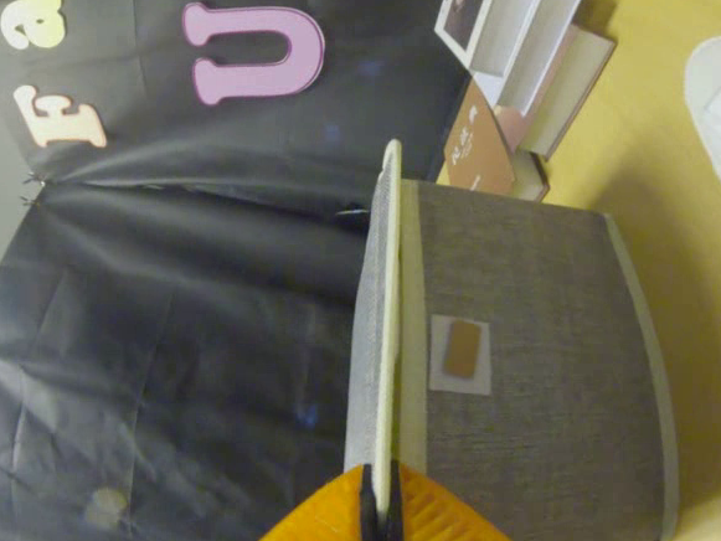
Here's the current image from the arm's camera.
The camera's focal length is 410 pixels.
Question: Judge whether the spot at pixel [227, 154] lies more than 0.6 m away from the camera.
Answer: Yes

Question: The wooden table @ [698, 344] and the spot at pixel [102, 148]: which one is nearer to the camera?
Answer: The wooden table @ [698, 344]

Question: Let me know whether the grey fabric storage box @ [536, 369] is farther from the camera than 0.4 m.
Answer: No

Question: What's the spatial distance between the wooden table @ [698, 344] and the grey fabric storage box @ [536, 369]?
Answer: 0.117 m

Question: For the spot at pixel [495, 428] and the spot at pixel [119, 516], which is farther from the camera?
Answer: The spot at pixel [119, 516]

